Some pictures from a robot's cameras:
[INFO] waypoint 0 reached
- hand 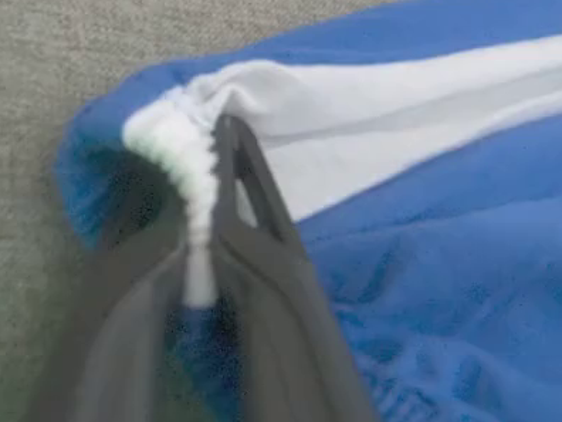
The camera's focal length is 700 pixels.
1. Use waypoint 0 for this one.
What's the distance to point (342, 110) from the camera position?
roughly 12.5 centimeters
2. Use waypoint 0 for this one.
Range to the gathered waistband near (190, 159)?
roughly 8.8 centimeters
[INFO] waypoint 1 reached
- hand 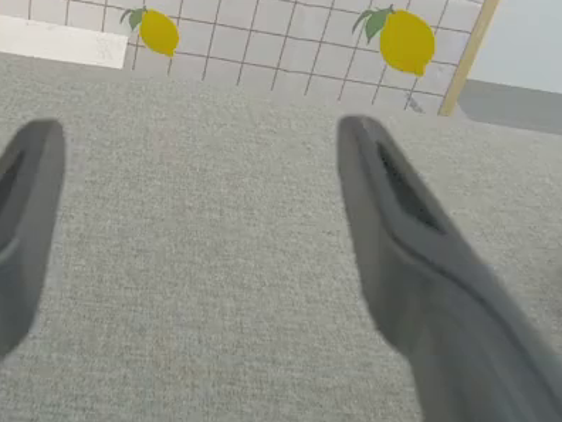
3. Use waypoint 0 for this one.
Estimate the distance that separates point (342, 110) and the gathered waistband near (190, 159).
roughly 4.5 centimeters
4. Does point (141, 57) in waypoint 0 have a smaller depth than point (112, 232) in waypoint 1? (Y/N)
Y
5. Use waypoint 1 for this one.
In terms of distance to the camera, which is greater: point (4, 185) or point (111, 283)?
point (111, 283)
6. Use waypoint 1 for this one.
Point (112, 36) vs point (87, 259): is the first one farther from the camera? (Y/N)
Y
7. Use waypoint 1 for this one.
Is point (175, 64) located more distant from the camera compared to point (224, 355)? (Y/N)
Y
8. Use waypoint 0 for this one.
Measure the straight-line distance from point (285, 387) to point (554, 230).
roughly 8.1 centimeters
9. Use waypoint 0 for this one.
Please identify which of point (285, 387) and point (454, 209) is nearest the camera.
point (285, 387)
